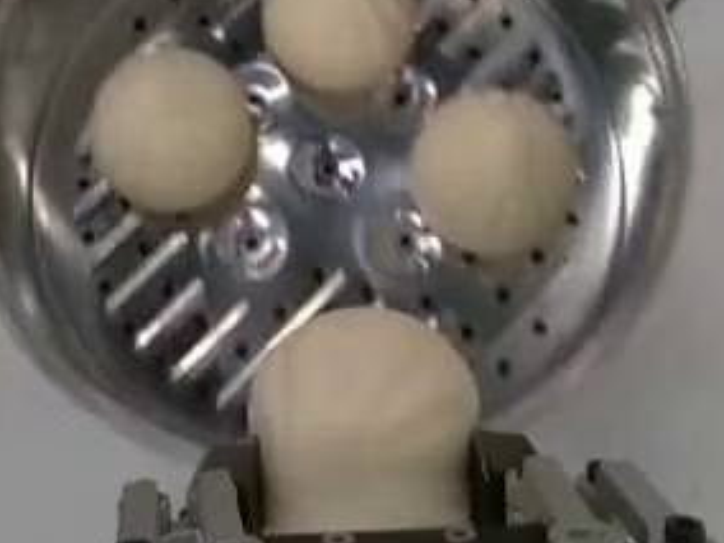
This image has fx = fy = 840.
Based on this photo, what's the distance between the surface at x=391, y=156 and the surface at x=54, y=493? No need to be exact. about 29cm
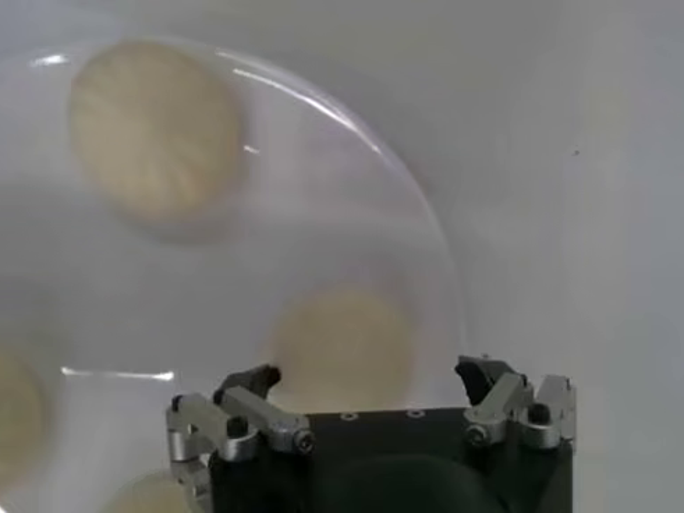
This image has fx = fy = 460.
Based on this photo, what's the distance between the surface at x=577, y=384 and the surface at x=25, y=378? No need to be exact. about 32cm
